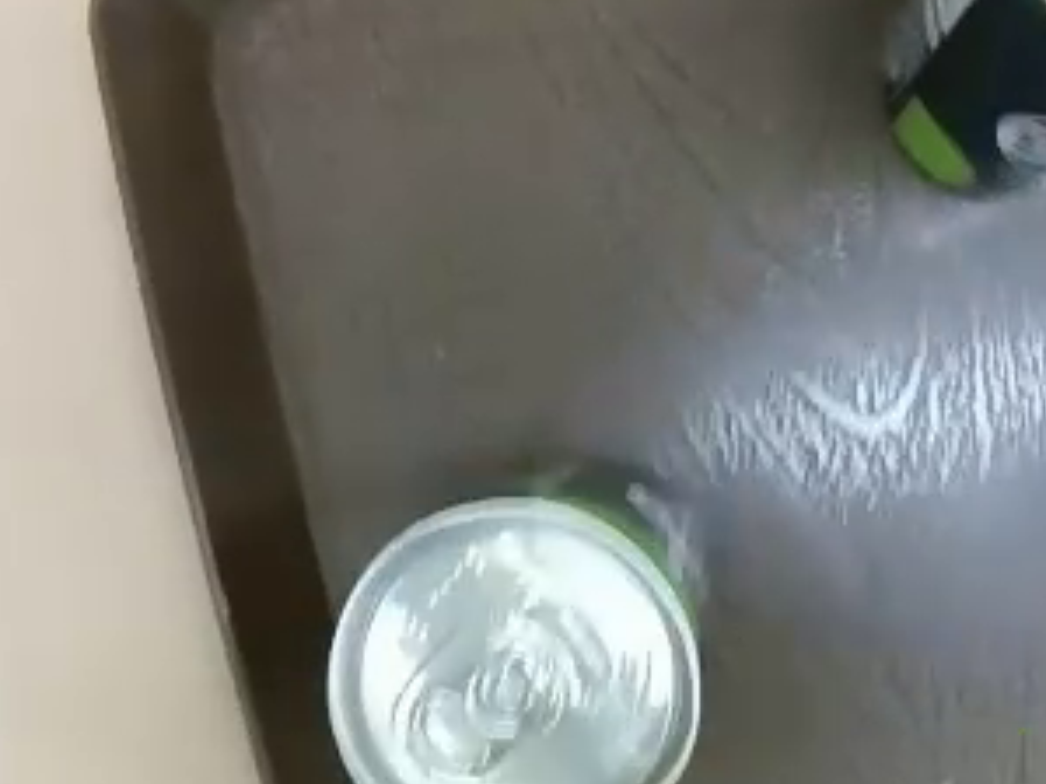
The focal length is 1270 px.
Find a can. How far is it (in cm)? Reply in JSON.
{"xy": [519, 649], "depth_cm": 17.5}
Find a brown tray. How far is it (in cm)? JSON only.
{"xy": [509, 173], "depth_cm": 28.8}
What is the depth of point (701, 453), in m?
0.288
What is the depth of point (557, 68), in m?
0.285
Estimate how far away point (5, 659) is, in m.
0.315
